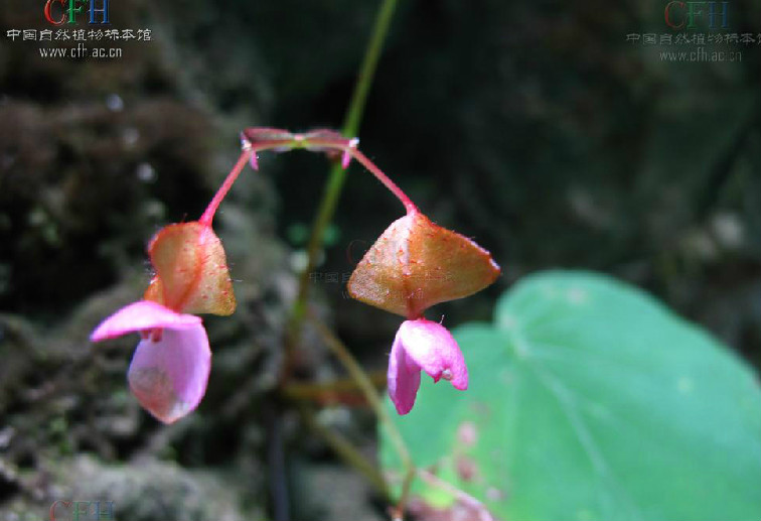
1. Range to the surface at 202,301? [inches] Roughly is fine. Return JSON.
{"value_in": 4}
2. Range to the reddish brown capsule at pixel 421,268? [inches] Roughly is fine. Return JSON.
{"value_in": 4}
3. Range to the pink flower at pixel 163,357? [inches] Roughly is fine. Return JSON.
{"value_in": 4}
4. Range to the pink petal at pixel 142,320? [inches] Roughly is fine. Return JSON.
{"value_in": 4}
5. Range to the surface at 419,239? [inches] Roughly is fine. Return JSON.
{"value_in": 4}
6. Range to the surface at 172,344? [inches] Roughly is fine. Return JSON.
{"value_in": 4}
